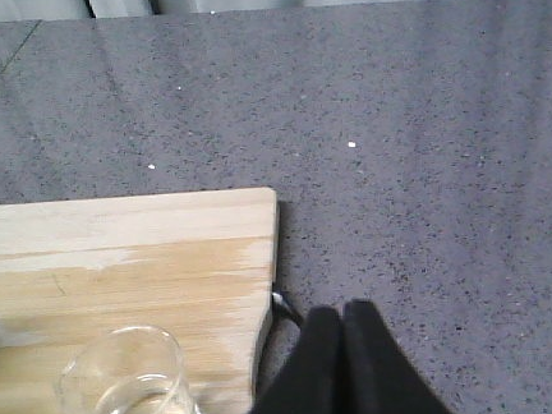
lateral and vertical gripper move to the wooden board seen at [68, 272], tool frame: left by 0.164 meters; down by 0.113 meters
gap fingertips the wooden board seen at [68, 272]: 0.308 meters
